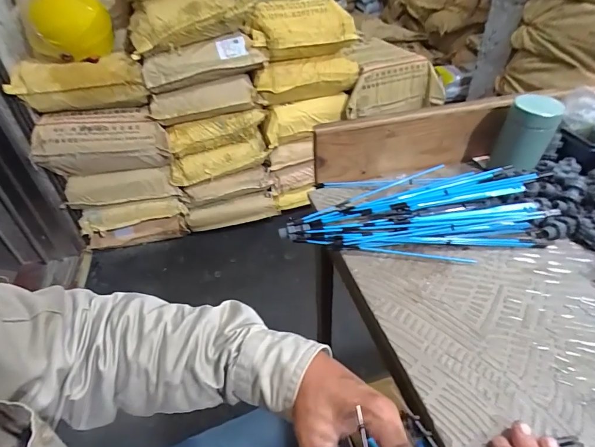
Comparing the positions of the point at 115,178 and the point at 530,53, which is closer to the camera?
the point at 115,178

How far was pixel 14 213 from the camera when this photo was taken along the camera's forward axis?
4.287ft

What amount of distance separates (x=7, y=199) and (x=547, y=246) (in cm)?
161.8

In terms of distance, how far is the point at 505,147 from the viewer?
21.11 inches

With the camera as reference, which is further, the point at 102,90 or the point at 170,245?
the point at 170,245

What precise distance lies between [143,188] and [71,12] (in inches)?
24.98

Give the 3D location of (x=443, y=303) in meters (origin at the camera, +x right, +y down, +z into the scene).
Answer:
(0.154, 0.085, 0.378)

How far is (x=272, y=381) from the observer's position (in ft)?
0.862

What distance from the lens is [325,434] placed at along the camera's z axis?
23.0cm

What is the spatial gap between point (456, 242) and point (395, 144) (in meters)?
0.178

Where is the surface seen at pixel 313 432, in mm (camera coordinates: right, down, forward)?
(10, 135, 228)

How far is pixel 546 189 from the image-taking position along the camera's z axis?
0.474m

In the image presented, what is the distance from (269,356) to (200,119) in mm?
1232

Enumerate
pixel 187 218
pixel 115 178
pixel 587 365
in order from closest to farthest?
1. pixel 587 365
2. pixel 115 178
3. pixel 187 218

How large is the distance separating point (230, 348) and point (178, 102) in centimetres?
119.5

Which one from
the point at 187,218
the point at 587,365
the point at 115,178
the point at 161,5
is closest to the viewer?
the point at 587,365

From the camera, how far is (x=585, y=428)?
28.4 cm

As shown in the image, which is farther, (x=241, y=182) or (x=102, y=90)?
(x=241, y=182)

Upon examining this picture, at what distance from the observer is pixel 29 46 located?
1.140 meters

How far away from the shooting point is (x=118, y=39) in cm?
121.7

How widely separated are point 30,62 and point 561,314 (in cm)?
149.2

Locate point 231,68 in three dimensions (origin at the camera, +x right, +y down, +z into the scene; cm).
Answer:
(-24.2, -56.0, 126.6)

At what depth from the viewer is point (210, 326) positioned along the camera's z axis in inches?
11.93
